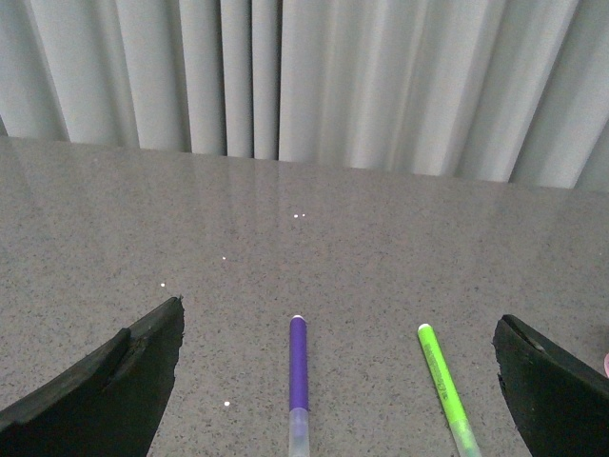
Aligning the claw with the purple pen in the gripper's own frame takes 13 mm left and 194 mm down.
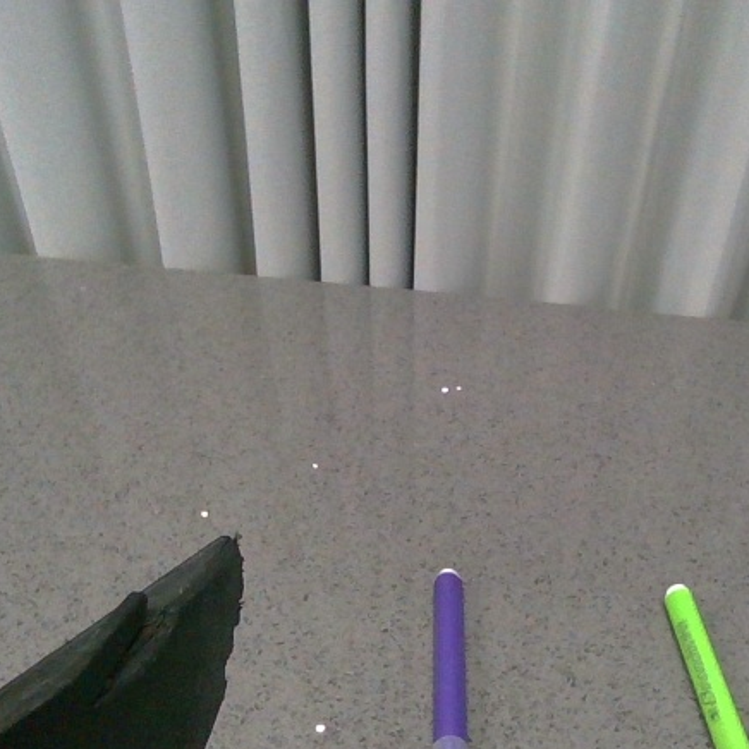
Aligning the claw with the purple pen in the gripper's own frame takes 13 mm left and 194 mm down.
